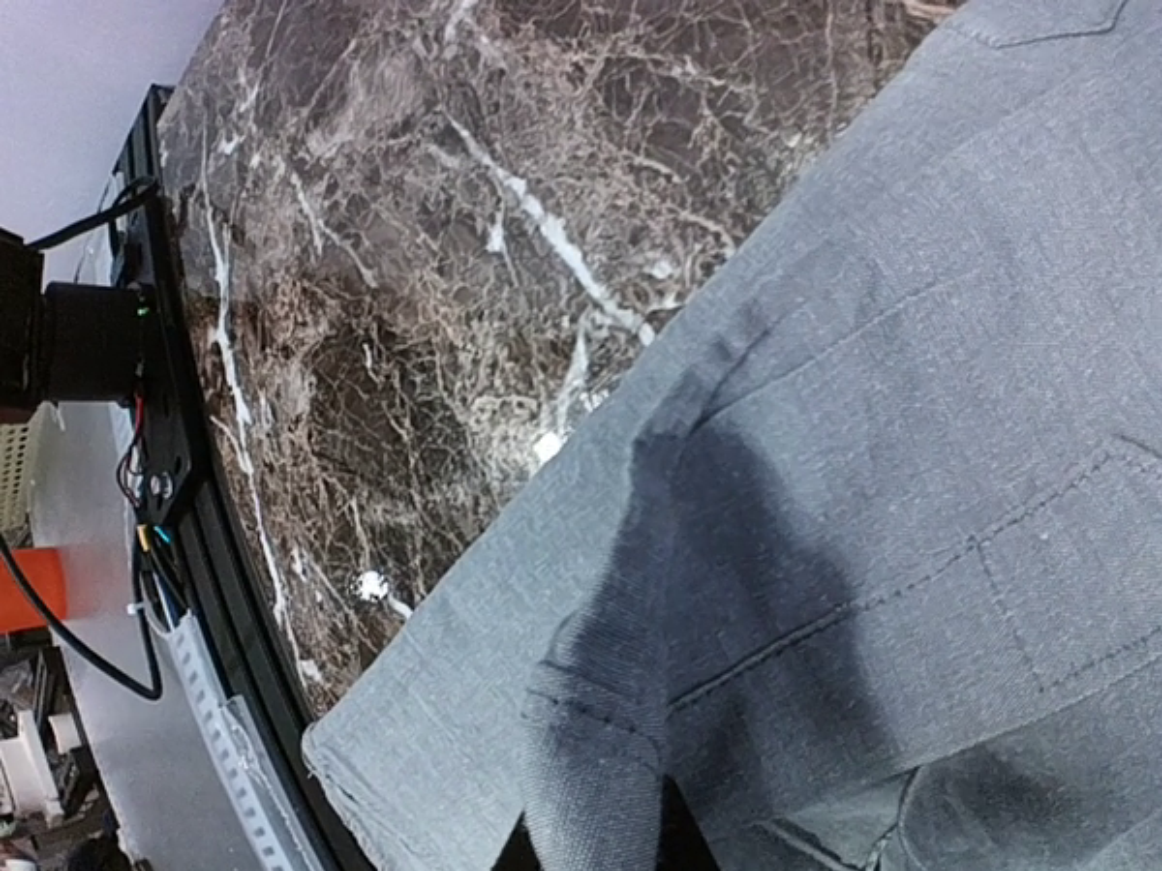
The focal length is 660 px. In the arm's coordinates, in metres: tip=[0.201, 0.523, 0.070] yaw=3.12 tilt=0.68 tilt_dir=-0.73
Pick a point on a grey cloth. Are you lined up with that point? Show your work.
Grey cloth: pixel (876, 571)
Spot straight below the gripper: (707, 717)
Gap right in the image: about 0.031 m
Gap up in the image: about 0.033 m
Image right, in the arm's axes = (cos(yaw), sin(yaw)) = (cos(3.12), sin(3.12)) = (-1.000, 0.022)
Image up, in the arm's axes = (-sin(yaw), cos(yaw)) = (-0.022, -1.000)
Move = gap right * image right + gap up * image up = 0.031 * (-1.000, 0.022) + 0.033 * (-0.022, -1.000) = (-0.032, -0.032) m
Target = tip + move = (0.201, 0.523) + (-0.032, -0.032) = (0.169, 0.491) m
Distance to move = sqrt((-0.032)^2 + (-0.032)^2) = 0.045 m
Lined up (within 0.02 m)? 0.045 >= 0.02, so no
